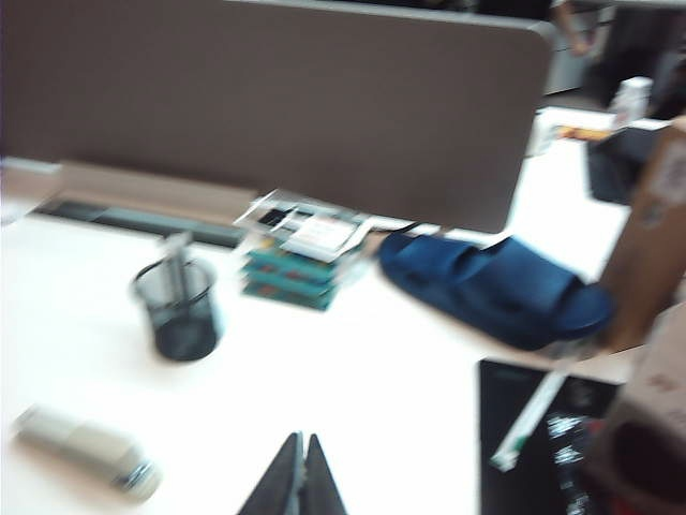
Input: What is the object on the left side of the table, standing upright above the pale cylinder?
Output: It is a black mesh cup holding a few slim items.
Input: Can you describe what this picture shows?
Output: A gripper points over a white table with a dark mesh cup, a pale cylinder, a small stack of teal packs, a blue slipper, a brown box and other clutter, with a large dark panel behind them.
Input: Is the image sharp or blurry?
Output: The image is blurry, and the white tabletop looks very bright.
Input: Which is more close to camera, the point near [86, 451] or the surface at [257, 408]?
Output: point near [86, 451]
